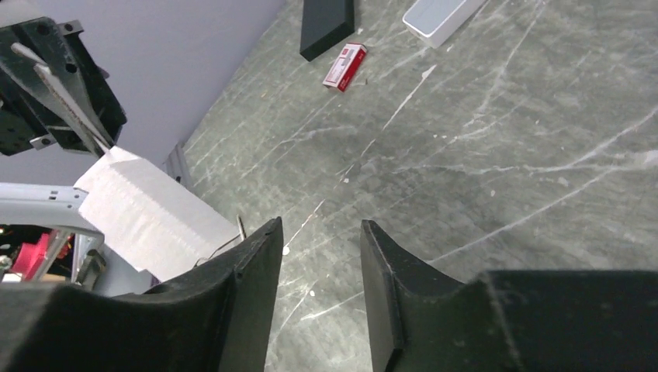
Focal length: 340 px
(1) i need the depth for the spot at pixel (216, 55)
a) 1600 millimetres
b) 374 millimetres
c) 773 millimetres
Solution: c)
(2) Is the spot at pixel (434, 226) located more distant from the camera compared to the spot at pixel (133, 143)?
a) No
b) Yes
Solution: a)
(3) Which of the two, the spot at pixel (188, 140) or the spot at pixel (306, 32), is further from the camera?
a) the spot at pixel (306, 32)
b) the spot at pixel (188, 140)
Solution: b)
(4) From the spot at pixel (192, 352), how far is the spot at pixel (188, 140)?
a) 878 millimetres
b) 442 millimetres
c) 222 millimetres
Solution: a)
(5) how far the spot at pixel (133, 143) from the spot at pixel (306, 32)
a) 245 millimetres
b) 1049 millimetres
c) 506 millimetres
Solution: c)
